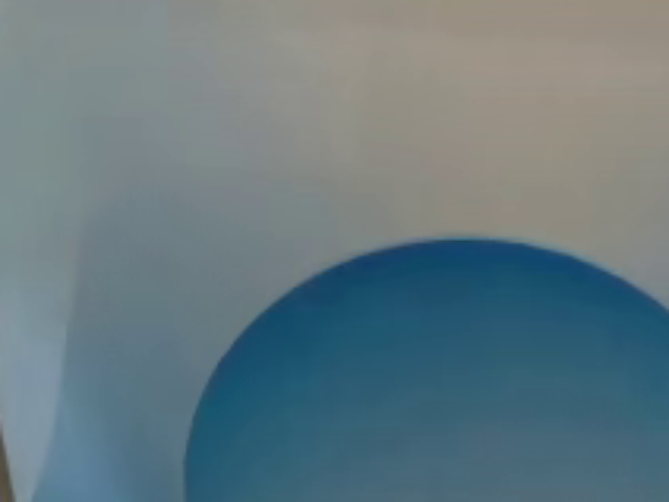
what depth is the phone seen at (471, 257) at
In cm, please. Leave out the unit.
6.9
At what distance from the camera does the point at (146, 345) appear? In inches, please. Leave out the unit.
3.0
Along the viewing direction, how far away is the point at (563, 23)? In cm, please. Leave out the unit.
6.4
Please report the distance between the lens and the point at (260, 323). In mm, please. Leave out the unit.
73
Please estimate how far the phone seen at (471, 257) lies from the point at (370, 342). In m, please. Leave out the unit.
0.010
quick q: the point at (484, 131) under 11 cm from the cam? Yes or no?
yes
